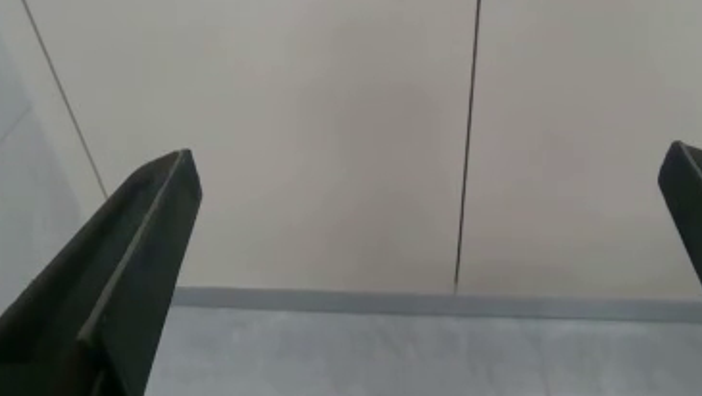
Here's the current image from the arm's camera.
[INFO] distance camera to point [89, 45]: 57.4 centimeters.
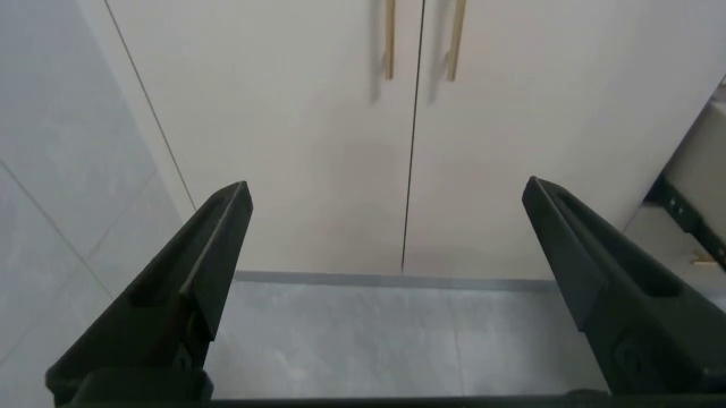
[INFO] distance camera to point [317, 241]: 72.5 centimeters.
